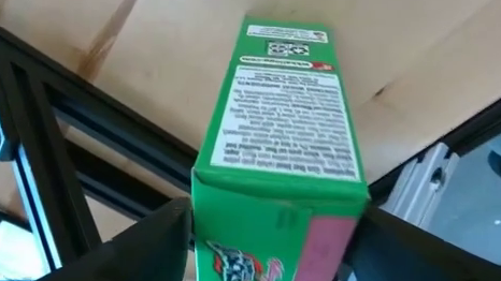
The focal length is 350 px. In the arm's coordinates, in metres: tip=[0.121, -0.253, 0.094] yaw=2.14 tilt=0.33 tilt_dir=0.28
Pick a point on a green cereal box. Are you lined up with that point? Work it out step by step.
Green cereal box: pixel (281, 151)
Going straight down, the gripper lands at: (272, 215)
Offset right in the picture ~ 0.001 m
Offset up in the picture ~ 0.028 m
Picture right, in the arm's axes = (cos(yaw), sin(yaw)) = (cos(2.14), sin(2.14)) = (-0.539, 0.842)
Picture up, in the arm's axes = (-sin(yaw), cos(yaw)) = (-0.842, -0.539)
Move = offset right * picture right + offset up * picture up = 0.001 * (-0.539, 0.842) + 0.028 * (-0.842, -0.539) = (-0.024, -0.014) m
New position = tip + move = (0.121, -0.253) + (-0.024, -0.014) = (0.097, -0.267) m
Length of the move = sqrt((-0.024)**2 + (-0.014)**2) = 0.028 m
Lined up (within 0.02 m)? 0.028 >= 0.02, so no
